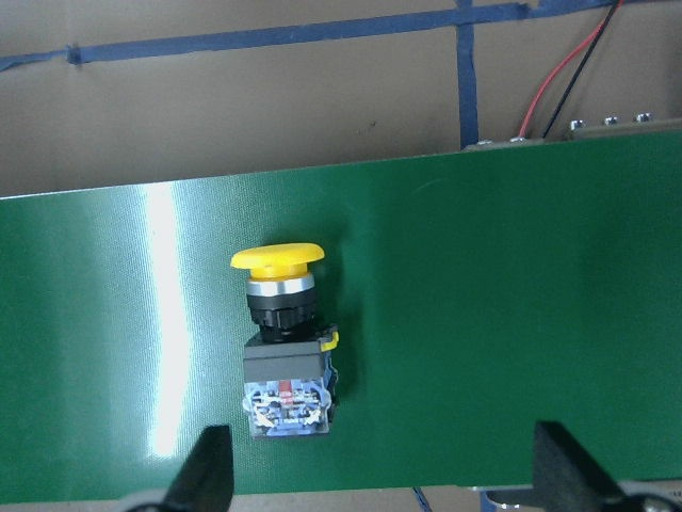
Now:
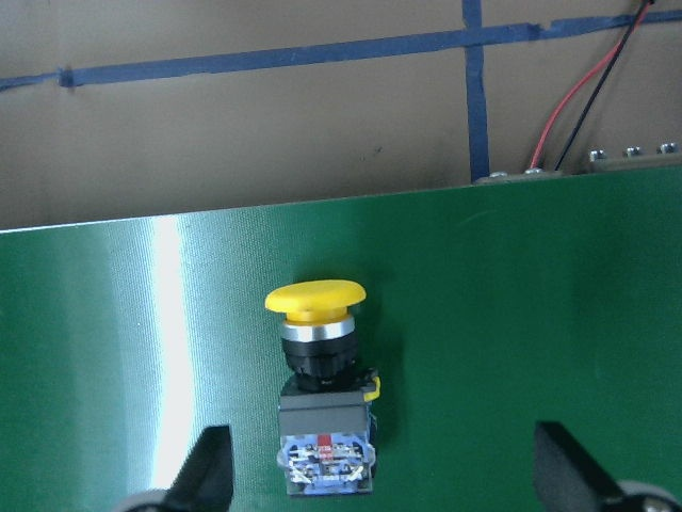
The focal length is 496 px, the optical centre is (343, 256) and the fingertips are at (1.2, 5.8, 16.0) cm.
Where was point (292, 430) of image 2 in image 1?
[256, 377]
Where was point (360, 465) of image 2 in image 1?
[318, 409]
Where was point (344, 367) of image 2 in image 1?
[303, 320]
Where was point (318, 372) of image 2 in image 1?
[278, 324]
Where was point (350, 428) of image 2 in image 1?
[308, 375]
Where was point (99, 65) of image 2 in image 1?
[107, 43]
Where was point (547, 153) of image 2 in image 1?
[534, 125]
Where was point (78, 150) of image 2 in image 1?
[84, 124]
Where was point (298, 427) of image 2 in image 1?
[261, 374]
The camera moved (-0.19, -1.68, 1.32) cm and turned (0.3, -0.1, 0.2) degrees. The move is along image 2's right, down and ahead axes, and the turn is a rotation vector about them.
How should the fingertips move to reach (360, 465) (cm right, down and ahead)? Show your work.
Match in image 1: (318, 409)
Lens distortion: small
Without the rotation = (318, 409) rotated by (-0.3, 0.1, -0.2) degrees = (319, 412)
Parallax in y = 412 - 465 = -53 px
Pixels from centre = 412 - 256 = 156 px
Depth = (focal length * move down - pixels from centre * move ahead) / parallax = (496 * (-1.68) - 156 * 1.32) / (-53) = (-833.28 - 205.92) / (-53) = -1039.2 / (-53) = 19.6 cm
Right of the camera = (x - centre x) * depth / focal length = (360 - 343) * 19.6 / 496 = 0.7 cm
Down from the camera = (y - centre y) * depth / focal length = (465 - 256) * 19.6 / 496 = 8.3 cm
From the fingertips = (right, down, depth) - fingertips = (0.7, 8.3, 19.6) - (1.2, 5.8, 16.0) = (-0.5, 2.5, 3.6) cm
Between the fingers? no
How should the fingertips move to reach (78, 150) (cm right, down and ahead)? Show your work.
Match in image 1: (84, 124)
Lens distortion: small
Without the rotation = (84, 124) rotated by (-0.3, 0.1, -0.2) degrees = (85, 128)
Parallax in y = 128 - 150 = -22 px
Pixels from centre = 128 - 256 = -128 px
Depth = (focal length * move down - pixels from centre * move ahead) / parallax = (496 * (-1.68) - (-128) * 1.32) / (-22) = (-833.28 - (-168.96)) / (-22) = -664.32 / (-22) = 30.2 cm
Right of the camera = (x - centre x) * depth / focal length = (78 - 343) * 30.2 / 496 = -16.1 cm
Down from the camera = (y - centre y) * depth / focal length = (150 - 256) * 30.2 / 496 = -6.5 cm
From the fingertips = (right, down, depth) - fingertips = (-16.1, -6.5, 30.2) - (1.2, 5.8, 16.0) = (-17.3, -12.3, 14.2) cm
Between the fingers? no
